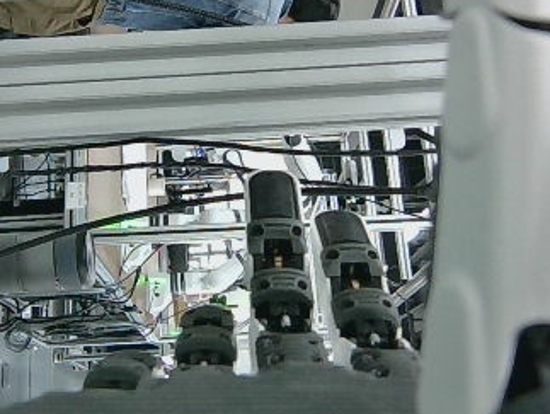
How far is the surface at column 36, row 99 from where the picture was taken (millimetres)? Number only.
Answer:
432
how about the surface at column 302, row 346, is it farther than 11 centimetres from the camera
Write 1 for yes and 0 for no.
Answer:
1
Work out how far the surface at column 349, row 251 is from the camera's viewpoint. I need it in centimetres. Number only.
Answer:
24
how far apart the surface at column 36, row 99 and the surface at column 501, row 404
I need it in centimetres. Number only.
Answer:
39
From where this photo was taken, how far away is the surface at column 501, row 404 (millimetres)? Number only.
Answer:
78
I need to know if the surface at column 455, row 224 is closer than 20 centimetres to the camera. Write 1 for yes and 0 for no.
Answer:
1
